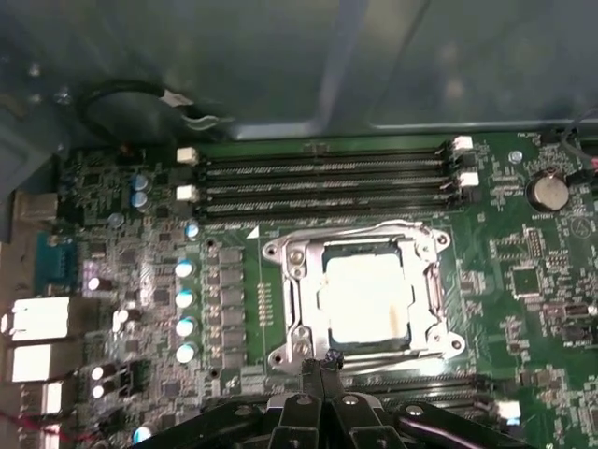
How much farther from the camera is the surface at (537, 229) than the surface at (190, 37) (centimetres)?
7.9 cm
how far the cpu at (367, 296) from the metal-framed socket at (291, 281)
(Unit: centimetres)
4.1 cm
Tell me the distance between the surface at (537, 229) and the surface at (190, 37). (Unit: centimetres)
20.7 cm
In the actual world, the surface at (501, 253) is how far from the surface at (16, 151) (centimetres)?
23.7 cm
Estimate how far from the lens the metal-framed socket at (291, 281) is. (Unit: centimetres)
19.5 cm
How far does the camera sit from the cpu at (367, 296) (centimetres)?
19.2 cm
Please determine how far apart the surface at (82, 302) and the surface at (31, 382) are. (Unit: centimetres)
4.0 cm
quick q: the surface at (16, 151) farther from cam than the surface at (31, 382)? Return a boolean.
false
